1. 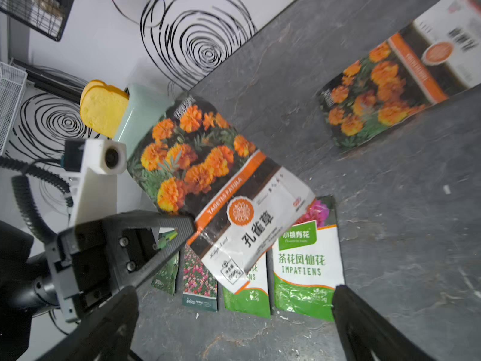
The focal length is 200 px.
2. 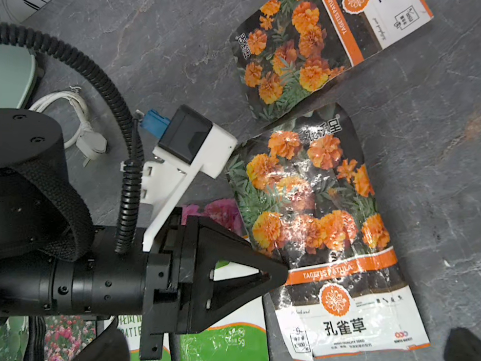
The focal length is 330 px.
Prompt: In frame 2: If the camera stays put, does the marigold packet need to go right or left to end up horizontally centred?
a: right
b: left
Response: b

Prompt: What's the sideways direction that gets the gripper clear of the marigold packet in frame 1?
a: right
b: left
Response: b

